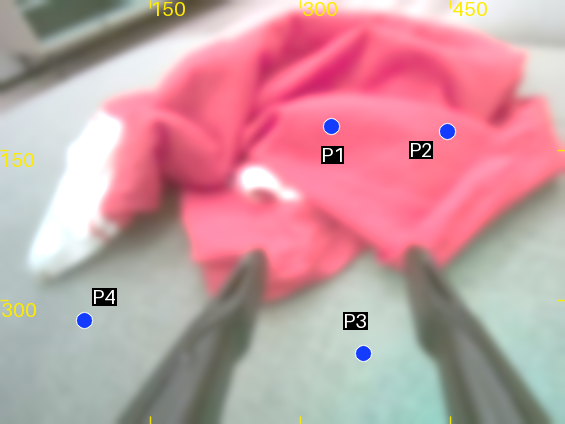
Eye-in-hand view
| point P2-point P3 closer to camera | Point P3. |
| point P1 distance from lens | 6 inches. |
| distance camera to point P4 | 7 inches. |
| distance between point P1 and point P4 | 6 inches. |
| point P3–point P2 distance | 4 inches. |
